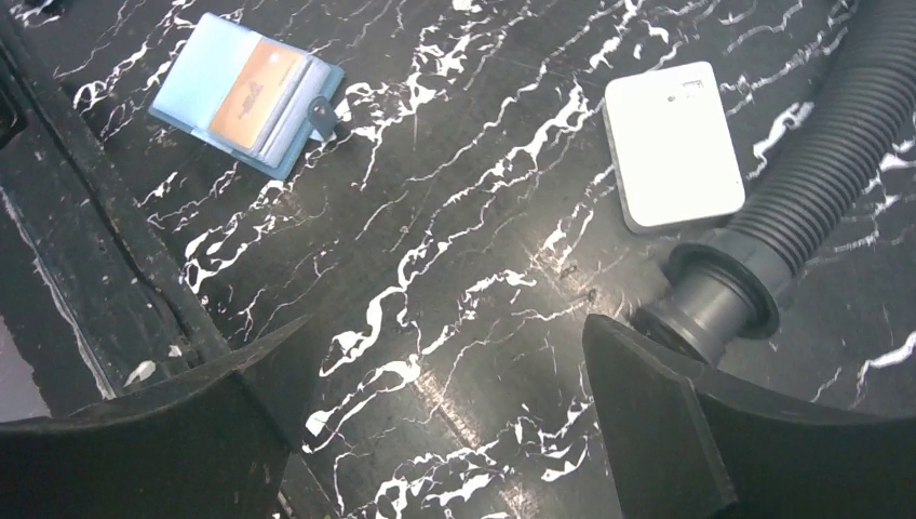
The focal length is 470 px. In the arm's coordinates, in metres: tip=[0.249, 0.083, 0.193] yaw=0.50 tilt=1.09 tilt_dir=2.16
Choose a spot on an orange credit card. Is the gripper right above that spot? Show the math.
Orange credit card: pixel (265, 76)
Going straight down, the gripper lands at: (497, 345)
Gap right in the image ≈ -0.178 m
Gap up in the image ≈ 0.214 m
Image right, in the arm's axes = (cos(yaw), sin(yaw)) = (cos(0.50), sin(0.50)) = (0.878, 0.479)
Image up, in the arm's axes = (-sin(yaw), cos(yaw)) = (-0.479, 0.878)
Move = gap right · image right + gap up · image up = -0.178 · (0.878, 0.479) + 0.214 · (-0.479, 0.878) = (-0.259, 0.103) m
Target = tip + move = (0.249, 0.083) + (-0.259, 0.103) = (-0.010, 0.186) m
Distance to move = √((-0.259)² + 0.103²) = 0.279 m
Lined up (within 0.02 m)? 0.279 ≥ 0.02, so no
